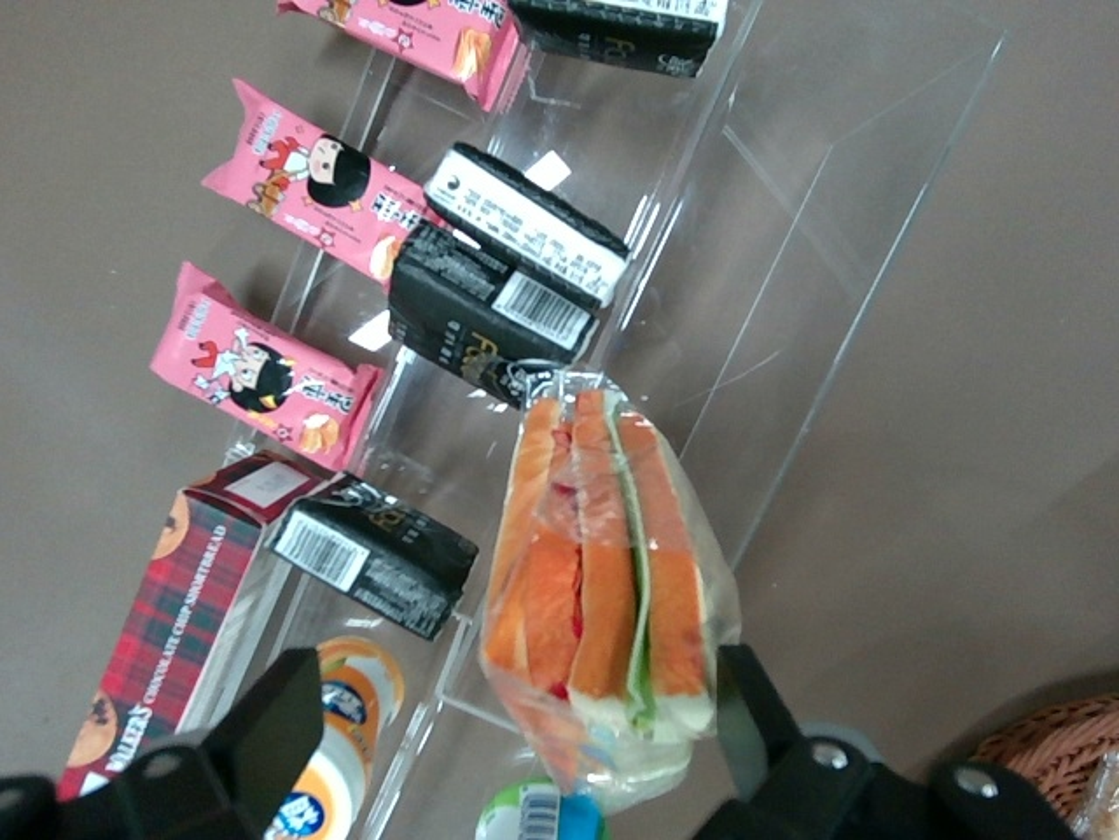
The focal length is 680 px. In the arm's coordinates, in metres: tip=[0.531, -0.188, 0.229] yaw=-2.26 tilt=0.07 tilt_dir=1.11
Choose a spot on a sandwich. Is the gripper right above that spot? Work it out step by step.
Sandwich: at (604, 576)
Going straight down, the gripper lands at: (524, 652)
Offset right in the picture: about 0.019 m
Offset up in the picture: about 0.018 m
Picture right, in the arm's axes = (cos(yaw), sin(yaw)) = (cos(-2.26), sin(-2.26)) = (-0.636, -0.772)
Picture up, in the arm's axes = (-sin(yaw), cos(yaw)) = (0.772, -0.636)
Move = offset right * picture right + offset up * picture up = 0.019 * (-0.636, -0.772) + 0.018 * (0.772, -0.636) = (0.002, -0.026) m
New position = tip + move = (0.531, -0.188) + (0.002, -0.026) = (0.533, -0.214) m
Length of the move = sqrt(0.002^2 + (-0.026)^2) = 0.026 m
Lined up (within 0.02 m)? 0.026 >= 0.02, so no
